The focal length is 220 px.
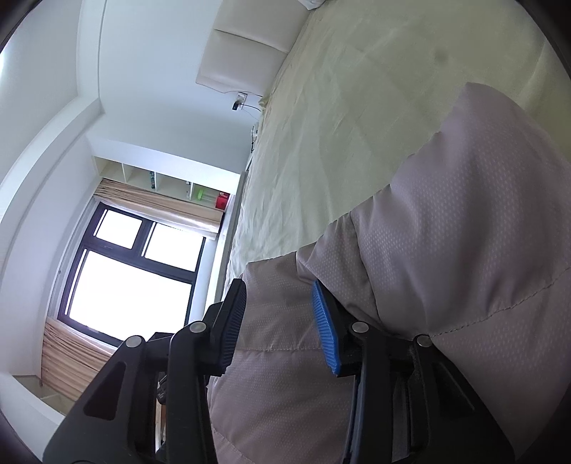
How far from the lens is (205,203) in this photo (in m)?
2.527

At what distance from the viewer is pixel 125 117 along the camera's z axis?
1723 millimetres

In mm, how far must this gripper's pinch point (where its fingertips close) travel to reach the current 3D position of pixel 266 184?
334

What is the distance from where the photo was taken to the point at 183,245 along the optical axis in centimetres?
259.9

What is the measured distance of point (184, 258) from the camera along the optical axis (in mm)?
2550

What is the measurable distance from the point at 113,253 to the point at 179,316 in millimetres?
1156

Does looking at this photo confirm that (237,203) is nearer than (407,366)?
No

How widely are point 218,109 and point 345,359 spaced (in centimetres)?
208.9

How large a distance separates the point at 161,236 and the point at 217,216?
0.802 meters

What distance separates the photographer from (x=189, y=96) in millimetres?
1606

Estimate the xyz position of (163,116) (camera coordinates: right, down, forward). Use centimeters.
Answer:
(-115.7, -113.0, 177.1)

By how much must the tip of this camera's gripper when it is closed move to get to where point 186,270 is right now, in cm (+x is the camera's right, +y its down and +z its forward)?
(-113.8, 46.0, 236.7)

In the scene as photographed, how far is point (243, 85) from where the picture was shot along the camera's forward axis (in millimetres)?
1369

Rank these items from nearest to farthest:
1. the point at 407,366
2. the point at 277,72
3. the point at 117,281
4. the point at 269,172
the point at 407,366 < the point at 269,172 < the point at 277,72 < the point at 117,281

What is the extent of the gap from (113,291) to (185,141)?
193.2 cm

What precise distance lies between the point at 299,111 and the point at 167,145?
76.65 inches

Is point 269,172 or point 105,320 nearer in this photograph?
point 269,172

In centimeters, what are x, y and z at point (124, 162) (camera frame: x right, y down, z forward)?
(-168.4, -73.7, 189.2)

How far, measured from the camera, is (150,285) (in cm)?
225.4

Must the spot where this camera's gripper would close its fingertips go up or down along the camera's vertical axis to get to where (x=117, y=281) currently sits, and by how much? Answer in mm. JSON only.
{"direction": "down", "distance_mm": 582}

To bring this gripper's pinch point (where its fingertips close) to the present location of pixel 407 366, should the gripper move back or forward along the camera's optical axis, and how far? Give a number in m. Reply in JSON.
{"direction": "back", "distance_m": 0.076}

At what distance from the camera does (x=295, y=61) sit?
0.726 metres

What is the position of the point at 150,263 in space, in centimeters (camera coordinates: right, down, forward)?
(-157.6, 41.6, 235.2)

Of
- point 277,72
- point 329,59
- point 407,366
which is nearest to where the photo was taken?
point 407,366

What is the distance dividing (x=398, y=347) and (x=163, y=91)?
226.3cm

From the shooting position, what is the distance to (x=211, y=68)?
1273 millimetres
